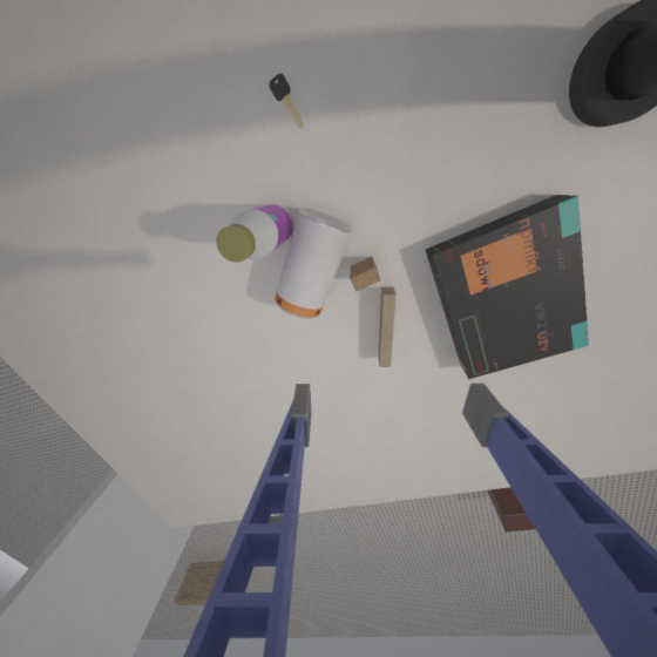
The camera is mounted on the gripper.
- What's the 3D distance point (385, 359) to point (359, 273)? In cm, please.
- Roughly 14.4cm
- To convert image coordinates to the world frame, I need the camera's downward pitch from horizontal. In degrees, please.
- Roughly 62 degrees
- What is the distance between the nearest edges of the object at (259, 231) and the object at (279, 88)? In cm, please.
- Roughly 8.4cm
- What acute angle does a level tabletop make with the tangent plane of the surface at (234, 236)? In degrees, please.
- Roughly 0 degrees
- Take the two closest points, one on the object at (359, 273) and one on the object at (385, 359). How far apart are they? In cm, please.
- Roughly 2.7cm
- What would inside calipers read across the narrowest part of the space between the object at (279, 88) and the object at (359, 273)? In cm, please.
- Roughly 16.6cm
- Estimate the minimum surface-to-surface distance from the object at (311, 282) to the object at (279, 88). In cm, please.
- Roughly 8.4cm
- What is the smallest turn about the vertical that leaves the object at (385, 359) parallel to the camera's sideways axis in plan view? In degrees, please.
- Roughly 88 degrees
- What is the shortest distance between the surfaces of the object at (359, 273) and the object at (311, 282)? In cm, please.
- Roughly 1.6cm
